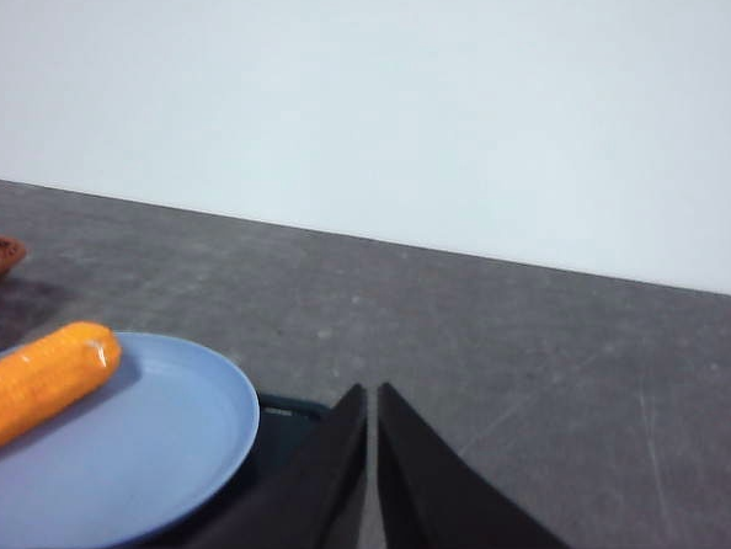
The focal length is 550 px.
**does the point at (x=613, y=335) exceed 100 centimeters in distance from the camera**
no

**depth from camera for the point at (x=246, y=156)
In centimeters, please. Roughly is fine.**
73 centimeters

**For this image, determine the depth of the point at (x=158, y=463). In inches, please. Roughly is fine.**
13 inches

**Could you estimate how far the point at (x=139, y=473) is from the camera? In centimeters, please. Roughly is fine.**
32 centimeters

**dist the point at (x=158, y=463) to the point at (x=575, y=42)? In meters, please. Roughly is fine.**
0.59 meters

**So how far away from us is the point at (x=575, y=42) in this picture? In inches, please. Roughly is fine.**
24 inches

